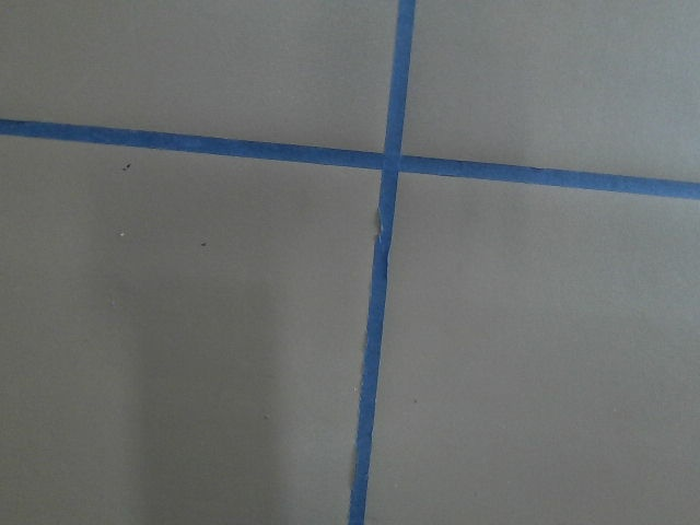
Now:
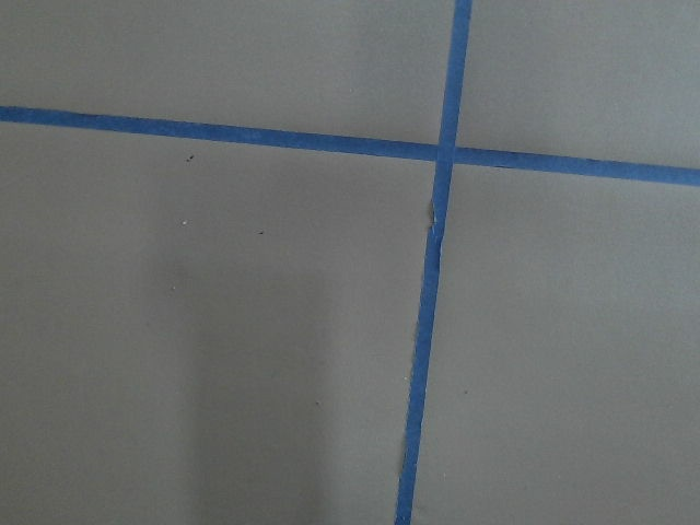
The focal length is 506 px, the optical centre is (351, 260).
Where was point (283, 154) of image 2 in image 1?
[225, 163]
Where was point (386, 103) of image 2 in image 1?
[330, 110]
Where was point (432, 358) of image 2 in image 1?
[381, 368]
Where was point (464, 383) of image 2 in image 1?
[413, 392]
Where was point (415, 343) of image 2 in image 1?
[363, 354]
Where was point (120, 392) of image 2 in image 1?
[57, 412]
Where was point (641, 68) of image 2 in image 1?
[581, 77]
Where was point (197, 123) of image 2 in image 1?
[133, 130]
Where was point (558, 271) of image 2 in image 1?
[504, 279]
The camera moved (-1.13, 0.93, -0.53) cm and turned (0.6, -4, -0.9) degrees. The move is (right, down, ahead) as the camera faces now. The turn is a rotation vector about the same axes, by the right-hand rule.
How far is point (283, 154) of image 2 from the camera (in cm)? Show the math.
Match in image 1: (225, 163)
Lens distortion: small
Without the rotation = (225, 163) rotated by (-0.6, 4, 0.9) degrees = (264, 168)
Parallax in x = 264 − 283 = -19 px
Pixels from centre = 264 − 351 = -87 px
Depth = (focal length × move right − pixels from centre × move ahead) / parallax = (506 × (-1.13) − (-87) × (-0.53)) / (-19) = (-571.78 − 46.11) / (-19) = -617.89 / (-19) = 32.5 cm
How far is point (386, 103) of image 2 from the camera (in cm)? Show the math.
Match in image 1: (330, 110)
Lens distortion: small
Without the rotation = (330, 110) rotated by (-0.6, 4, 0.9) degrees = (368, 116)
Parallax in x = 368 − 386 = -18 px
Pixels from centre = 368 − 351 = 17 px
Depth = (focal length × move right − pixels from centre × move ahead) / parallax = (506 × (-1.13) − 17 × (-0.53)) / (-18) = (-571.78 − (-9.01)) / (-18) = -562.77 / (-18) = 31.3 cm
